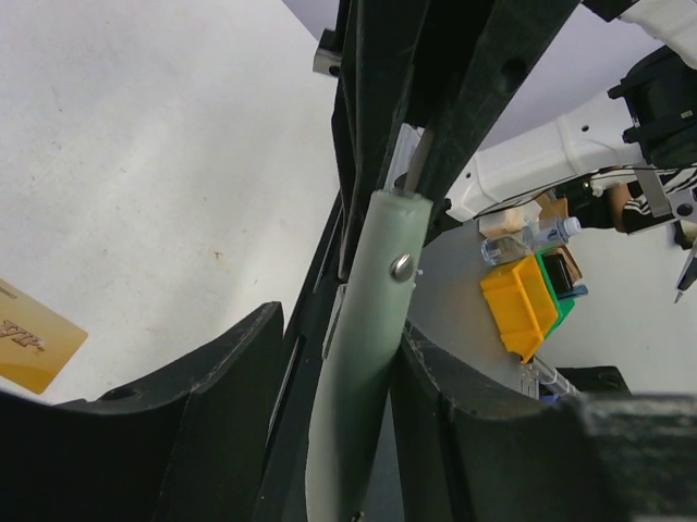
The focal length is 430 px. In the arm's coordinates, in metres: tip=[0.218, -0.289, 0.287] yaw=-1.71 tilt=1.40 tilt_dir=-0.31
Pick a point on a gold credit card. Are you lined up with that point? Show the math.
Gold credit card: pixel (39, 339)
Going straight down, the gripper lands at: (97, 394)
Gap right in the picture ≈ -0.049 m
Gap up in the picture ≈ 0.034 m
Picture right, in the arm's axes = (cos(yaw), sin(yaw)) = (cos(-1.71), sin(-1.71)) = (-0.139, -0.990)
Picture up, in the arm's axes = (-sin(yaw), cos(yaw)) = (0.990, -0.139)
Move = gap right × picture right + gap up × picture up = -0.049 × (-0.139, -0.990) + 0.034 × (0.990, -0.139) = (0.040, 0.044) m
New position = tip + move = (0.218, -0.289) + (0.040, 0.044) = (0.258, -0.245) m
Length of the move = √(0.040² + 0.044²) = 0.059 m
Lined up (within 0.02 m)? 0.059 ≥ 0.02, so no
